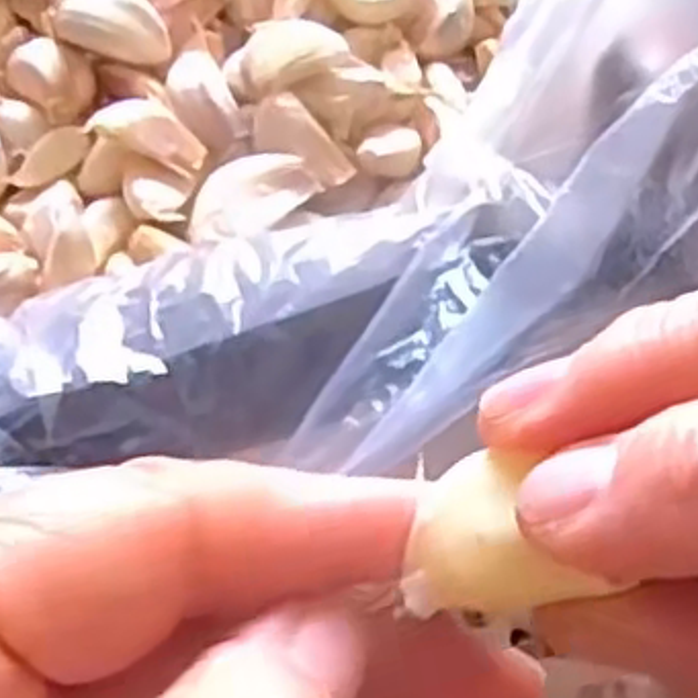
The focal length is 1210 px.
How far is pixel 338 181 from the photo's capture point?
32.3cm

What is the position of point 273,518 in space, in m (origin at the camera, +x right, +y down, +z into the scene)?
(-0.009, 0.020, 0.147)

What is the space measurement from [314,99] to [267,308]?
122mm

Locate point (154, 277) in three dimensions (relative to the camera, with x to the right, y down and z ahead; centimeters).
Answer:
(-3.7, -1.4, 23.6)

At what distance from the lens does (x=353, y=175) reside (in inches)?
12.78

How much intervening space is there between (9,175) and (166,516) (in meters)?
0.218

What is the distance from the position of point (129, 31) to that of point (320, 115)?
5.6 cm

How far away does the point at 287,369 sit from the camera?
226 mm

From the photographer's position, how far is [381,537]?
6.03 inches

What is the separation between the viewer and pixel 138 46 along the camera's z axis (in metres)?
0.330

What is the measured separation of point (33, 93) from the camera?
1.089 feet

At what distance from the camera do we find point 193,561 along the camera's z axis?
0.141 meters

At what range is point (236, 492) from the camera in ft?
0.479

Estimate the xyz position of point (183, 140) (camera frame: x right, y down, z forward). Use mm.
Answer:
(-43, -55, 318)

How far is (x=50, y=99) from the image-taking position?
33.0 centimetres
